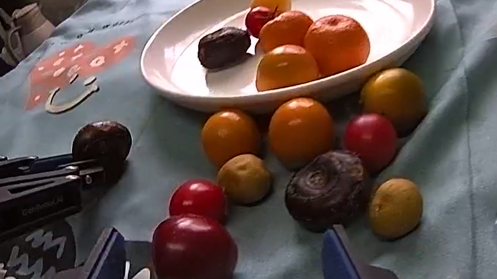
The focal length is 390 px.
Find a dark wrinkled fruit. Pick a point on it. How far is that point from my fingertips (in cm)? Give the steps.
Where the fingertips would meet: at (230, 243), depth ≈ 12.9 cm
Dark wrinkled fruit: at (328, 191), depth ≈ 17.9 cm
Forward = object depth − fingertip depth = 17.9 − 12.9 = 5.0 cm
Right of the fingertips ≈ 4.7 cm
Down from the fingertips ≈ -1.0 cm
Straight-line distance = √(forward² + right² + down²) = √(5.0² + 4.7² + (-1.0)²) = 6.9 cm
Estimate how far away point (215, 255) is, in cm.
17.1
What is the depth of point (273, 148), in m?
0.22
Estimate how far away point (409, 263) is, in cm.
15.2
